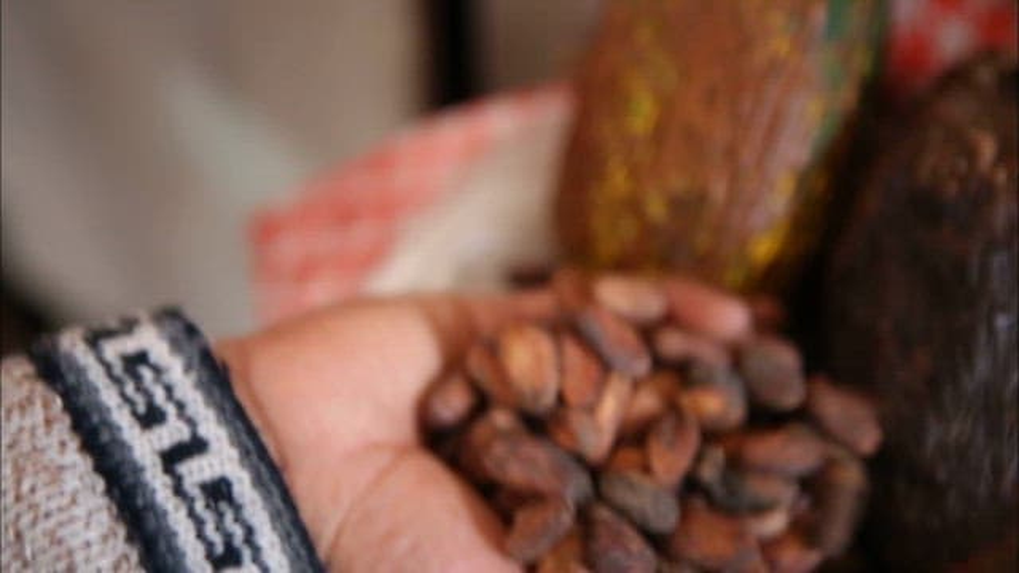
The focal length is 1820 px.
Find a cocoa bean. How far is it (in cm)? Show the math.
Position in the image: (534, 467)
Endpoints: (481, 451), (591, 487)
Apparent size = √((591 − 481)² + (487 − 451)²) = 116 px
Real size ≈ 2.3 cm
Distance from the camera = focal length × real size / apparent size = 1820 × 2.3 / 116 = 36.1 cm
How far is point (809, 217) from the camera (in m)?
0.41
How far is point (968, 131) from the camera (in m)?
0.37
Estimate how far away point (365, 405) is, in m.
0.38
